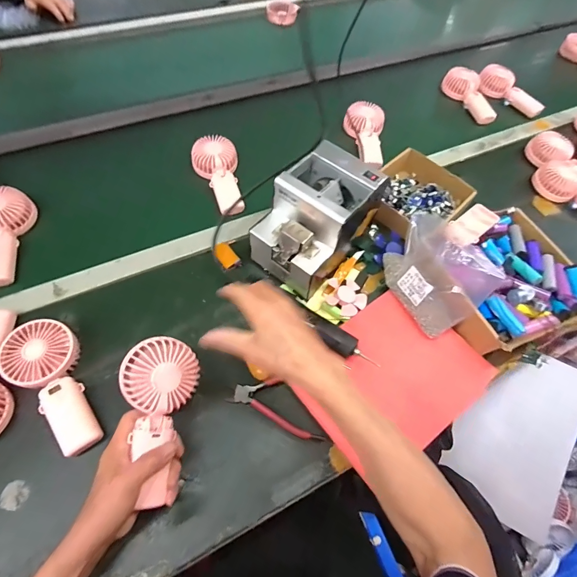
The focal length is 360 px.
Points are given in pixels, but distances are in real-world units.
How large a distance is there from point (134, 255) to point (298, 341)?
0.369 meters

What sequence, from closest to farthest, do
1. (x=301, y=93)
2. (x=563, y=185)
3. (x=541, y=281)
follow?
1. (x=541, y=281)
2. (x=563, y=185)
3. (x=301, y=93)

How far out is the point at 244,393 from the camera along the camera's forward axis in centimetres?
49.3

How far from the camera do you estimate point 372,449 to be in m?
0.351

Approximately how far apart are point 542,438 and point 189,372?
65.4cm

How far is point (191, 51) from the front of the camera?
3.448ft

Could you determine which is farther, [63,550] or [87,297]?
[87,297]

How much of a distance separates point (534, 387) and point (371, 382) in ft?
1.353

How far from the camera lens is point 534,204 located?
0.726 m

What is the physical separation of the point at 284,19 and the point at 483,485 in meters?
1.288

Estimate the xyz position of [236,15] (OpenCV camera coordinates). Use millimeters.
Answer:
(-153, -798, 1043)

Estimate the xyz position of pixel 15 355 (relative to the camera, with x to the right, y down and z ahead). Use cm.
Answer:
(-35.1, 8.6, 46.2)

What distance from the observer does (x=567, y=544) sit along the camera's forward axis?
0.622 metres

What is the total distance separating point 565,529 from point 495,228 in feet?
1.811

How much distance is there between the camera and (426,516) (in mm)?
326

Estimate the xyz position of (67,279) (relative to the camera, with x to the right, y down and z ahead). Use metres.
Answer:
(-0.346, -0.014, 0.561)

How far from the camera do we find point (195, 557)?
1.333 ft

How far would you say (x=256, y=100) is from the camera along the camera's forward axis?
0.881m

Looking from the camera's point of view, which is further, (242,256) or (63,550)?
(242,256)

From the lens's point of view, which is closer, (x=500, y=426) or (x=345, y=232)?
(x=345, y=232)

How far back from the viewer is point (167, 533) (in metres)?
0.412

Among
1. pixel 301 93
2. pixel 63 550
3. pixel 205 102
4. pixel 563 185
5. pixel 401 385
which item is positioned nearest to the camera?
pixel 63 550

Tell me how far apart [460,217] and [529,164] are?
33.0 centimetres
